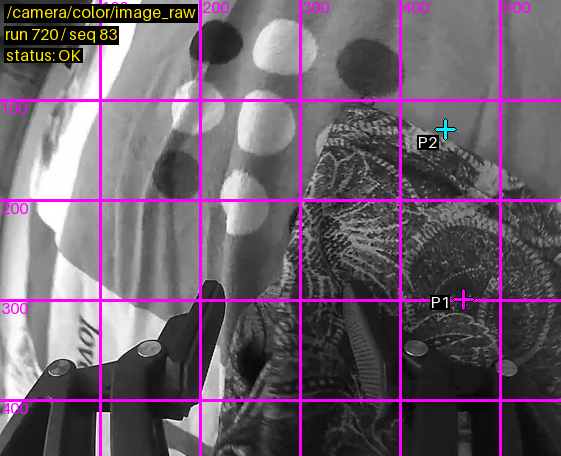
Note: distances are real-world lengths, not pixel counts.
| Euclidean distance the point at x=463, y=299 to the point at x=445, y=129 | 0.07 m |
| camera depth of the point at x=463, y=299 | 0.11 m |
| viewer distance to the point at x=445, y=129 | 0.11 m |
